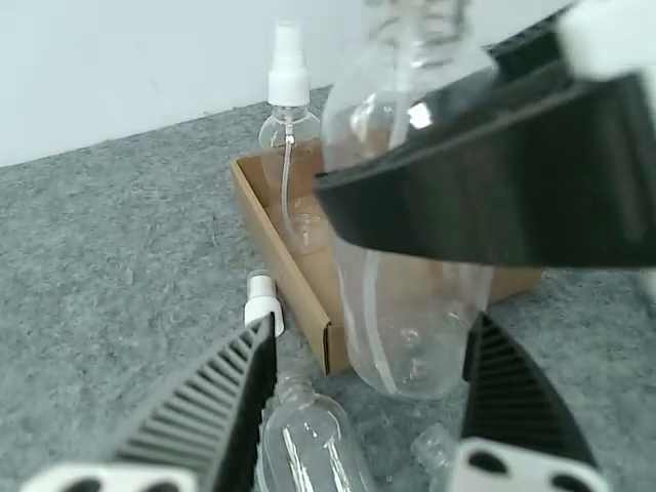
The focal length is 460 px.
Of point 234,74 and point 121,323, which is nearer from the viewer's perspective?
point 121,323

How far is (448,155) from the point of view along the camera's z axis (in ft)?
0.231

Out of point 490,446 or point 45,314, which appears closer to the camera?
point 490,446

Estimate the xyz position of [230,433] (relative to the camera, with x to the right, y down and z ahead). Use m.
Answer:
(-0.018, 0.033, 0.084)

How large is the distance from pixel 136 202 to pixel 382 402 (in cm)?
22.8

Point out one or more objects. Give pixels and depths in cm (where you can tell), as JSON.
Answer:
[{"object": "uncapped bottle", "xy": [308, 446], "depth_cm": 21.9}, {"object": "clear bottle", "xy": [410, 328]}]

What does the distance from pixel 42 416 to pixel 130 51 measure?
33.3 cm

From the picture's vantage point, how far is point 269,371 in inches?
4.67

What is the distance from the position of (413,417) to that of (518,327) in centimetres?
7.6

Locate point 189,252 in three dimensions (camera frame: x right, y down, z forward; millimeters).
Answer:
(-90, 2, 301)

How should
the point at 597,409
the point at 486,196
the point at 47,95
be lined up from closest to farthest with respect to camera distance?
the point at 486,196
the point at 597,409
the point at 47,95

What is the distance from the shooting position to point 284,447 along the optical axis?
0.219 m

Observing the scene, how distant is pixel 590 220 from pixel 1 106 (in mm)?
485

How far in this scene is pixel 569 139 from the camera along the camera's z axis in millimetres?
58

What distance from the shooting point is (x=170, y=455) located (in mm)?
79

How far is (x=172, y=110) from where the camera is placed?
482 mm

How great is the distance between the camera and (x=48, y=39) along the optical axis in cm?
39.1

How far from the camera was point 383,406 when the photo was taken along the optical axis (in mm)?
228
